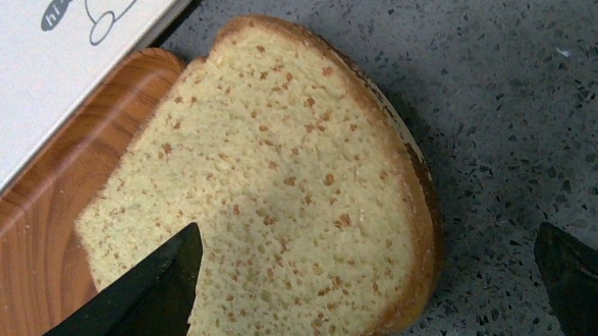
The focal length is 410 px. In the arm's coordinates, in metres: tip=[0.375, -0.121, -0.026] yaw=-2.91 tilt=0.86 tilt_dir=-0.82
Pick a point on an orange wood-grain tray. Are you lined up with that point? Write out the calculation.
Orange wood-grain tray: pixel (46, 282)
Spot straight below the gripper: (358, 233)
Error right in the image ≈ -0.193 m
Error up in the image ≈ -0.031 m
Image right, in the arm's axes = (cos(yaw), sin(yaw)) = (cos(-2.91), sin(-2.91)) = (-0.973, -0.230)
Image up, in the arm's axes = (-sin(yaw), cos(yaw)) = (0.230, -0.973)
Move = error right × image right + error up × image up = -0.193 × (-0.973, -0.230) + (-0.031) × (0.230, -0.973) = (0.181, 0.075) m
Goal = tip + move = (0.375, -0.121) + (0.181, 0.075) = (0.556, -0.046) m
Distance to move = √(0.181² + 0.075²) = 0.196 m
Lined up (within 0.02 m)? 0.196 ≥ 0.02, so no
